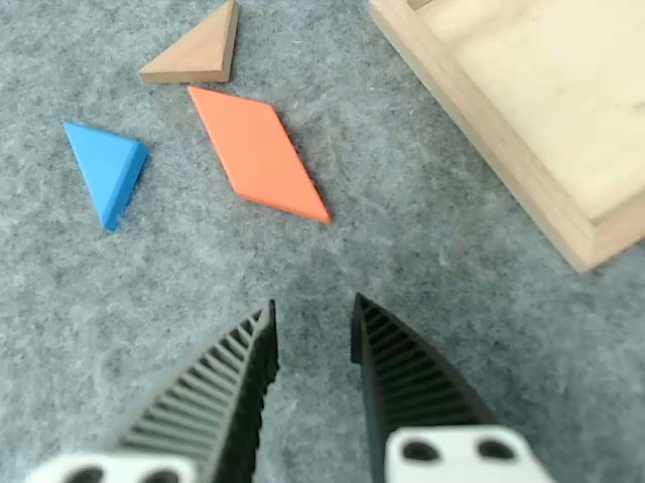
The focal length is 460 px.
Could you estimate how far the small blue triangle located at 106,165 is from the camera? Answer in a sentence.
The z-distance from the camera to the small blue triangle located at 106,165 is 18.3 cm.
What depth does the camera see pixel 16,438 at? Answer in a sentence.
The camera is separated from pixel 16,438 by 17.1 cm.
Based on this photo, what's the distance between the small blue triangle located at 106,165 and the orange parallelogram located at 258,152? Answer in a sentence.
The direct distance between the small blue triangle located at 106,165 and the orange parallelogram located at 258,152 works out to 6.2 cm.
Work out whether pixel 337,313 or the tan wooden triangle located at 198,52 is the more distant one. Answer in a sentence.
In terms of distance to the camera, between pixel 337,313 and the tan wooden triangle located at 198,52 the larger belongs to the tan wooden triangle located at 198,52.
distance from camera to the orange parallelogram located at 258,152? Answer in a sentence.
The orange parallelogram located at 258,152 lies at roughly 17.4 cm from the camera.
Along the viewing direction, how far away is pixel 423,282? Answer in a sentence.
The image puts pixel 423,282 at a depth of 16.0 cm.
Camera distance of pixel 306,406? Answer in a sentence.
From the viewpoint of this photo, pixel 306,406 is 15.7 cm away.
